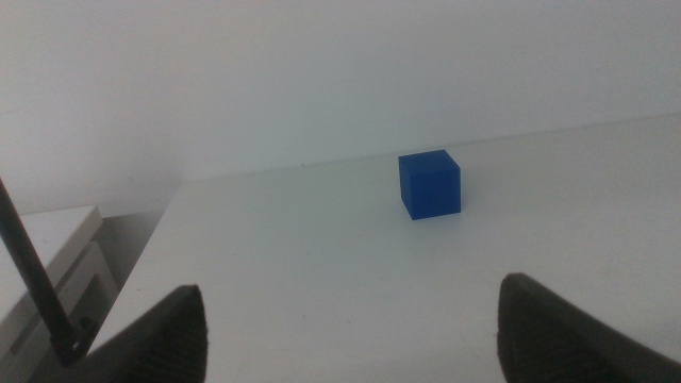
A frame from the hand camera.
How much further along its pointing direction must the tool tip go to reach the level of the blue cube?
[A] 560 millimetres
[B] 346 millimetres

[B]

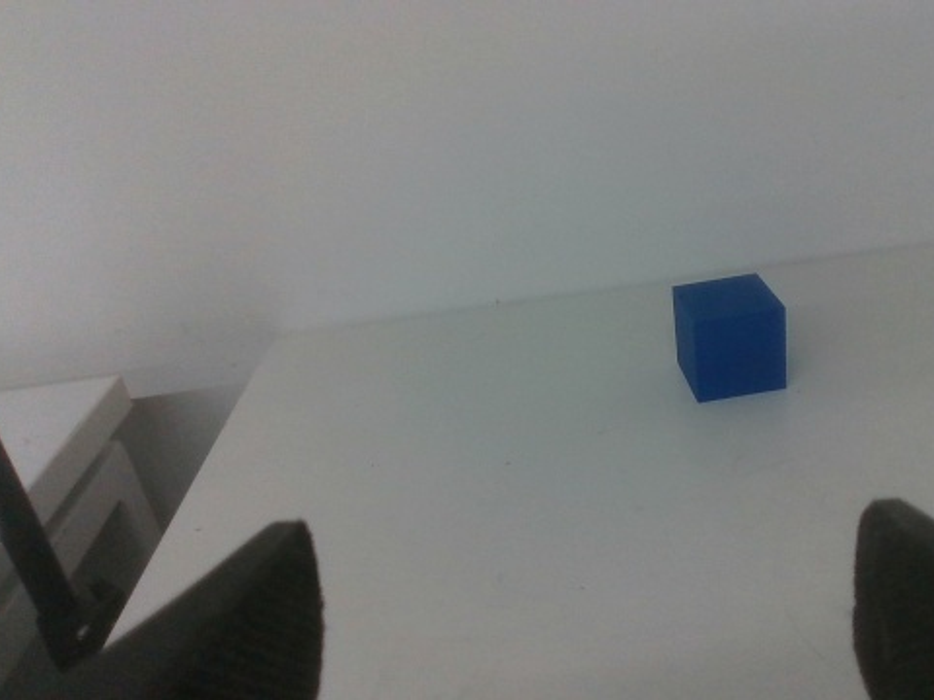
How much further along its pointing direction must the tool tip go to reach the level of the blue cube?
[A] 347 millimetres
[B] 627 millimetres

[A]

